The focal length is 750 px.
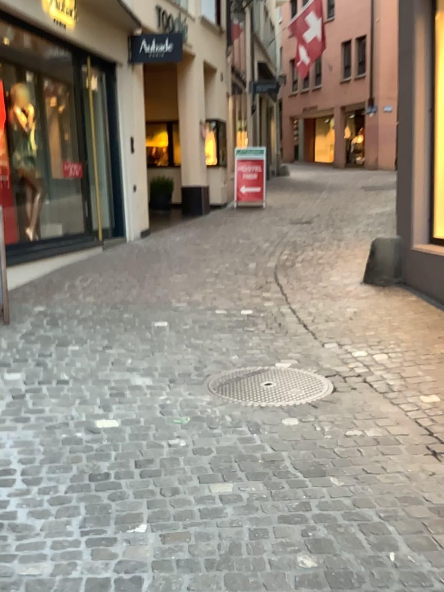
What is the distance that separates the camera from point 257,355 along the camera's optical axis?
4.66m

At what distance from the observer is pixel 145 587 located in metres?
2.15

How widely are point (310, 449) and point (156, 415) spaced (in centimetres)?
81

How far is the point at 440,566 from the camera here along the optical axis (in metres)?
2.26

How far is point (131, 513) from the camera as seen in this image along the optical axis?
261 cm

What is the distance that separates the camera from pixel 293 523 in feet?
8.32

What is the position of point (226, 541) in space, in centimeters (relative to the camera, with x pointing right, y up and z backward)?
(1, -80, -242)

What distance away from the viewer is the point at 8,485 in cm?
284

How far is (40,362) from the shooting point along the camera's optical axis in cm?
442

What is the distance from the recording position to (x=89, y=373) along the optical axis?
424 cm

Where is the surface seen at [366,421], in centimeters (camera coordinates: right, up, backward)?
(69, -60, -354)

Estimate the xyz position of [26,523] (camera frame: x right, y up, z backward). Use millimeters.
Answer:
(-666, -774, -2532)

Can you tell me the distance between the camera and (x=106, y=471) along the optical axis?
2.96 m
